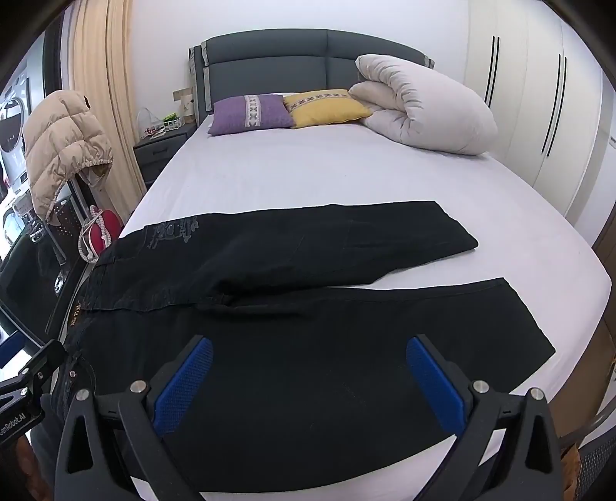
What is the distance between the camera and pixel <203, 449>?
~16.2 cm.

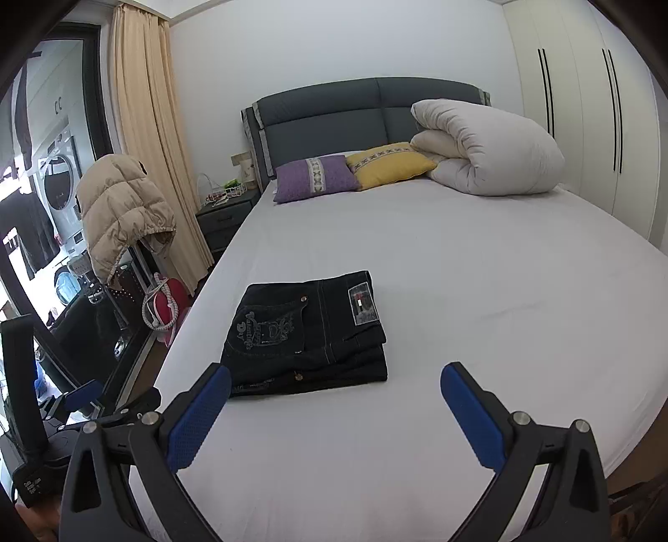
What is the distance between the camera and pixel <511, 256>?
~51.2 cm.

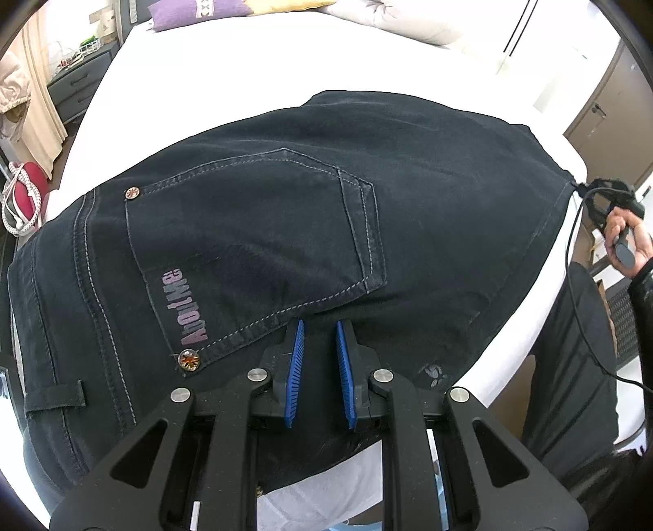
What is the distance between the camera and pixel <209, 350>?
~10.6 cm.

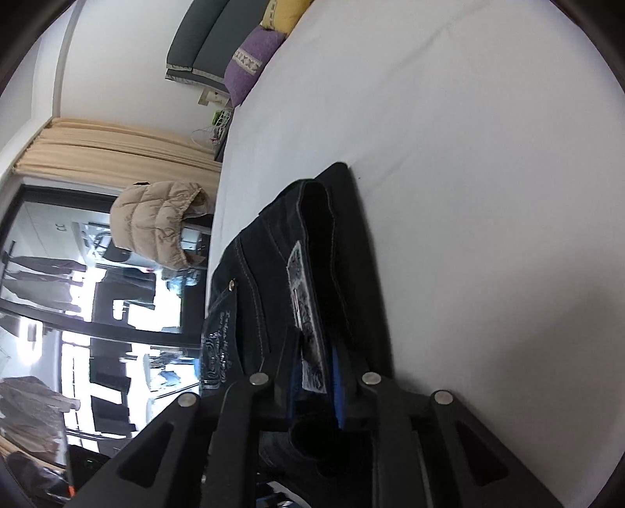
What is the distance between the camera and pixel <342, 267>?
~12.9 cm.

